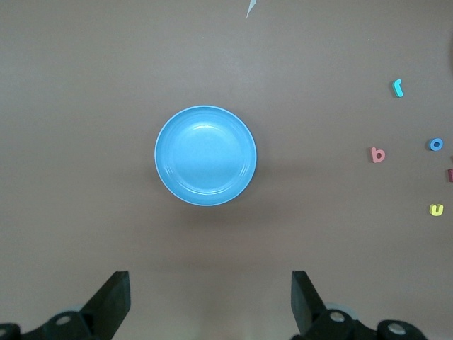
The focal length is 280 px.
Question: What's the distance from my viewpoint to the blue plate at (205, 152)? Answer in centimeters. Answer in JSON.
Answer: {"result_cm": 54.5}

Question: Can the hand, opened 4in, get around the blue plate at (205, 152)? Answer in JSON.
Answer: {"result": false}

